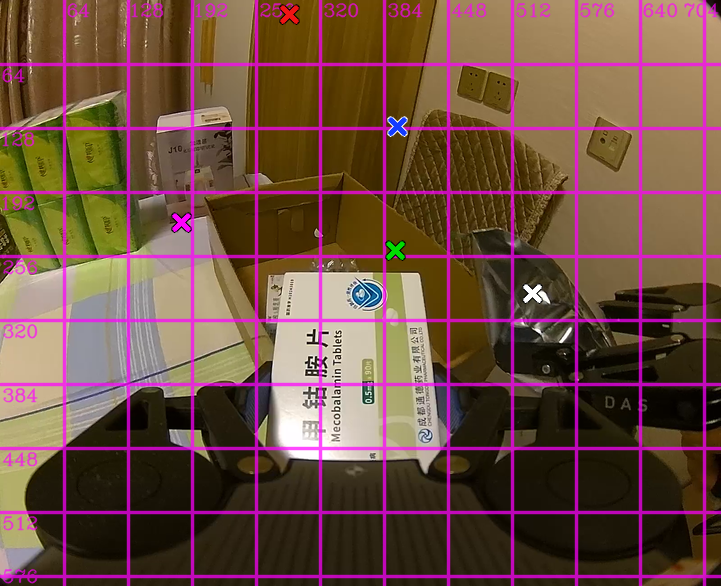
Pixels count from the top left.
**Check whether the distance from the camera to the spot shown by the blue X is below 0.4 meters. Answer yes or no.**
No.

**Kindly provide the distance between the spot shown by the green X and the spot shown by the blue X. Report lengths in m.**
0.636

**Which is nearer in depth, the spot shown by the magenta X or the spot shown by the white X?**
spot shown by the white X

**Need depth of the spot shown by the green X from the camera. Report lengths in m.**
0.434

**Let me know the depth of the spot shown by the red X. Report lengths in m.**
0.523

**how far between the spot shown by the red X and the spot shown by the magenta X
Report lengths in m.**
0.490

